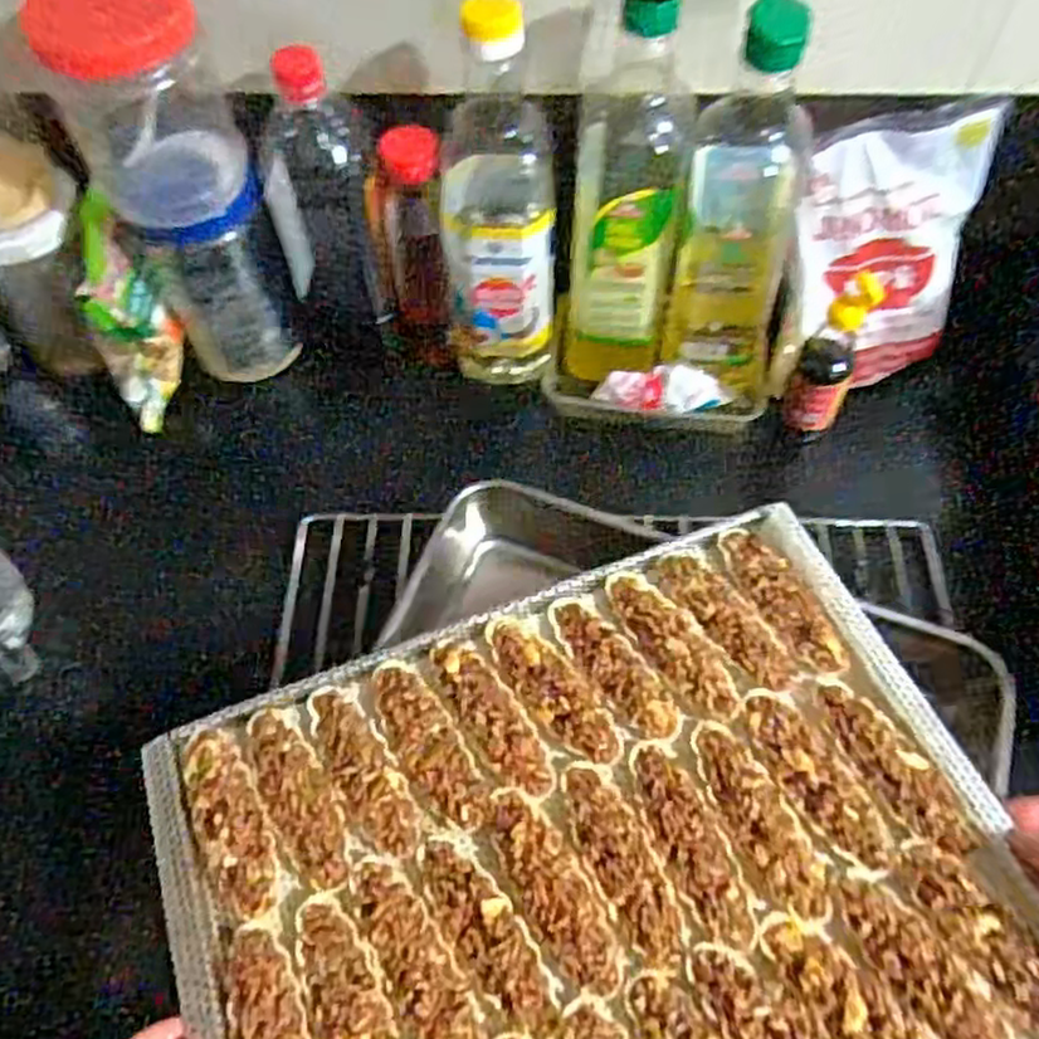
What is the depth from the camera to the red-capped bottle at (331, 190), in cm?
62.3
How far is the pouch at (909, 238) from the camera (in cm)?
64.0
